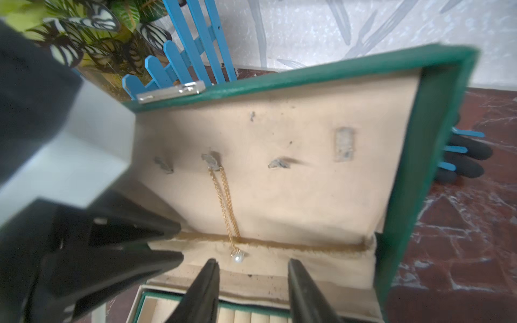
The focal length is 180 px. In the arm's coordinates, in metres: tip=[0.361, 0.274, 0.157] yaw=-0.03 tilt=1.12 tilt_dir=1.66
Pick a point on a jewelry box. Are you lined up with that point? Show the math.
Jewelry box: pixel (405, 182)
Spot straight below the gripper: (277, 285)
Error right in the image: about 0.086 m
Error up in the image: about 0.037 m
Image right, in the arm's axes = (cos(yaw), sin(yaw)) = (cos(-0.03), sin(-0.03)) = (1.000, -0.030)
Image up, in the arm's axes = (-sin(yaw), cos(yaw)) = (0.030, 1.000)
Move = error right * image right + error up * image up = 0.086 * (1.000, -0.030) + 0.037 * (0.030, 1.000) = (0.087, 0.034) m
New position = tip + move = (0.361, 0.274) + (0.087, 0.034) = (0.448, 0.308) m
Length of the move = sqrt(0.087^2 + 0.034^2) = 0.093 m
Lined up (within 0.02 m)? 0.093 >= 0.02, so no
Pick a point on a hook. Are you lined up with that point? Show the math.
Hook: pixel (213, 162)
Spot straight below the gripper: (277, 285)
Error right in the image: about -0.024 m
Error up in the image: about 0.056 m
Image right, in the arm's axes = (cos(yaw), sin(yaw)) = (cos(-0.03), sin(-0.03)) = (1.000, -0.030)
Image up, in the arm's axes = (-sin(yaw), cos(yaw)) = (0.030, 1.000)
Move = error right * image right + error up * image up = -0.024 * (1.000, -0.030) + 0.056 * (0.030, 1.000) = (-0.022, 0.057) m
New position = tip + move = (0.361, 0.274) + (-0.022, 0.057) = (0.339, 0.331) m
Length of the move = sqrt((-0.022)^2 + 0.057^2) = 0.061 m
Lined up (within 0.02 m)? 0.061 >= 0.02, so no
